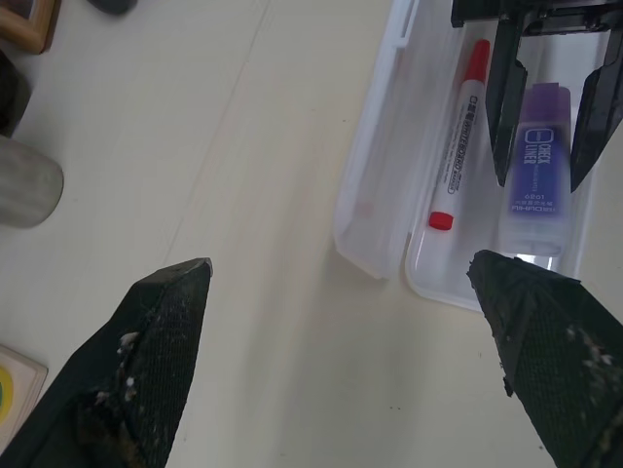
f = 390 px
Q: Please estimate how far the spot at (233,282) lies from the spot at (545,189).
1: 633 millimetres
2: 198 millimetres
3: 354 millimetres
4: 1132 millimetres
A: 2: 198 millimetres
Q: Estimate the distance between the camera and the spot at (189,193).
1: 306 millimetres
2: 143 millimetres
A: 1: 306 millimetres
Q: From the camera's point of view, is the spot at (545,189) more than 300 millimetres away?
1: Yes
2: No
A: 2: No
Q: Please report the distance between the lens and the spot at (434,134).
1: 246 millimetres
2: 124 millimetres
A: 1: 246 millimetres
Q: please estimate depth for the spot at (563,109)
1: 24 millimetres
2: 190 millimetres
3: 48 millimetres
4: 95 millimetres
A: 2: 190 millimetres
